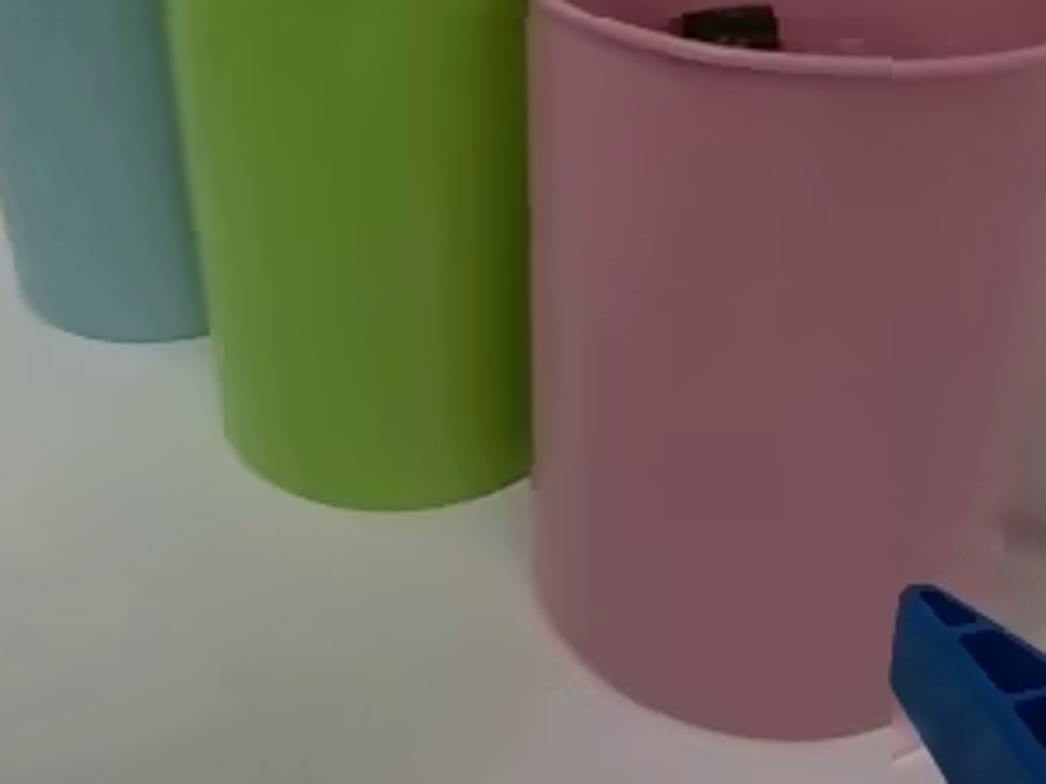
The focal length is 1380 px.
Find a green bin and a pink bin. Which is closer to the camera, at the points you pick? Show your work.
Green bin: at (344, 57), depth ~ 42.9 cm
Pink bin: at (764, 362), depth ~ 35.4 cm
Compare the depths: 35.4 < 42.9
Closer to the camera: pink bin
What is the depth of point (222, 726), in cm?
42.8
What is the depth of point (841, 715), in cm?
41.1
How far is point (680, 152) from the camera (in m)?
0.337
